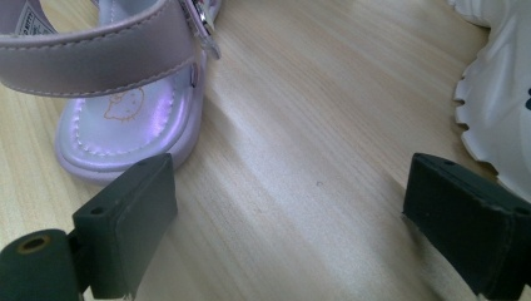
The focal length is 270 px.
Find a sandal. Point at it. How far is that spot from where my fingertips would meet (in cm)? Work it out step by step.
Where the fingertips would meet: pixel (286, 166), depth ≈ 11.2 cm
Sandal: pixel (124, 65), depth ≈ 6.8 cm
Forward = object depth - fingertip depth = 6.8 - 11.2 = -4.4 cm
Right of the fingertips ≈ -4.4 cm
Down from the fingertips ≈ -2.8 cm
Distance = sqrt(forward^2 + right^2 + down^2) = sqrt((-4.4)^2 + (-4.4)^2 + (-2.8)^2) = 6.8 cm
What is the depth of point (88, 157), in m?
0.10
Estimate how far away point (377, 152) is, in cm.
11.1
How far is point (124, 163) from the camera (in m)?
0.10
